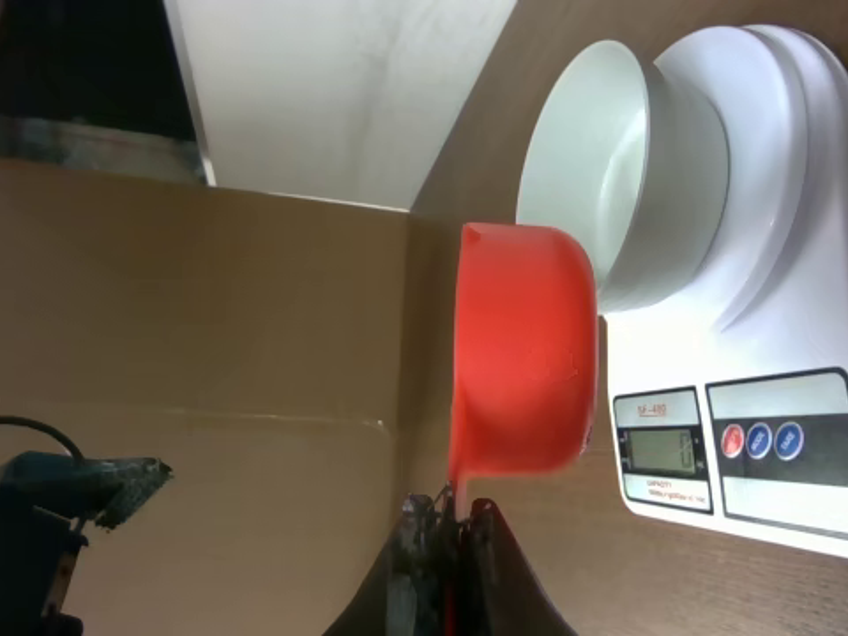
**Question:** width of the scoop @ x=523, y=398? Answer in centimetres. Tell me briefly.
**Answer:** Width-wise, the scoop @ x=523, y=398 comes in at 2.6 cm.

**Question:** Length of the scoop @ x=523, y=398 (longest side)? Answer in centimetres. Tell me briefly.
**Answer:** The longest visible dimension of the scoop @ x=523, y=398 is 5.0 cm.

**Question:** How far is the display from me, looking through this camera? Answer in centimetres. Tell me briefly.
**Answer:** Along the camera's viewing axis, the display is 27.8 cm out.

